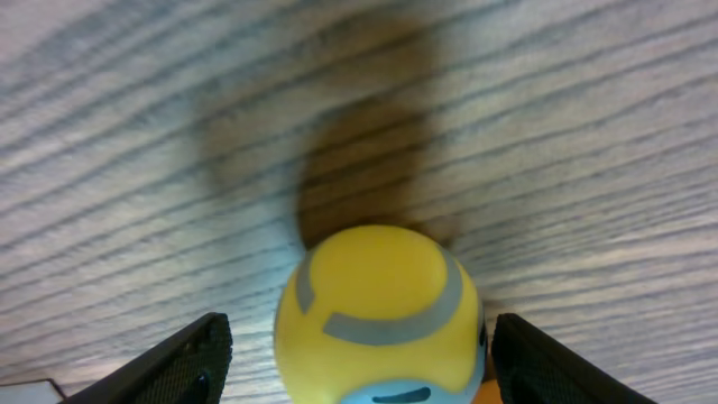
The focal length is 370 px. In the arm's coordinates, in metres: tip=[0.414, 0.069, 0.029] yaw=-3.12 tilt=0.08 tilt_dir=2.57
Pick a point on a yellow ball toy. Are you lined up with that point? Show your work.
Yellow ball toy: pixel (379, 329)
Where the gripper would land: (354, 334)
Gap right in the picture ~ 0.004 m
Gap up in the picture ~ 0.013 m
Picture right, in the arm's axes = (cos(yaw), sin(yaw)) = (cos(-3.12), sin(-3.12)) = (-1.000, -0.022)
Picture up, in the arm's axes = (-sin(yaw), cos(yaw)) = (0.022, -1.000)
Move = gap right * picture right + gap up * picture up = 0.004 * (-1.000, -0.022) + 0.013 * (0.022, -1.000) = (-0.004, -0.013) m
Target = tip + move = (0.414, 0.069) + (-0.004, -0.013) = (0.410, 0.056) m
Distance to move = sqrt((-0.004)**2 + (-0.013)**2) = 0.014 m
Lined up (within 0.02 m)? 0.014 < 0.02, so yes
